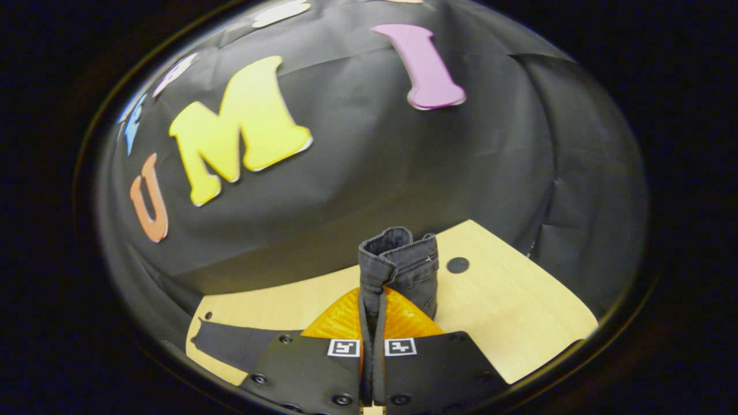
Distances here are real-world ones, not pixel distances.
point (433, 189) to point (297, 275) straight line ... 42 cm.
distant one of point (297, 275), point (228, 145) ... Point (297, 275).
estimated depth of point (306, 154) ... 31 cm.
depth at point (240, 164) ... 29 cm.
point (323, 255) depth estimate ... 43 cm.
